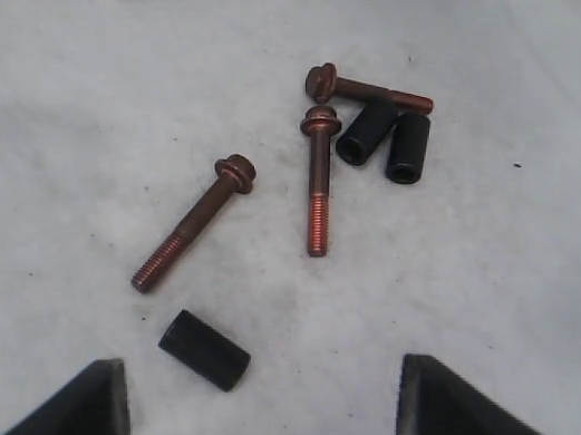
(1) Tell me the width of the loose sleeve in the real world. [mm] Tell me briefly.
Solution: A grasp on the loose sleeve requires a jaw opening of about 17mm.
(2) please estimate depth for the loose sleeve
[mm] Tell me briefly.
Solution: Seen from the camera, the loose sleeve lies at a depth of 210mm.
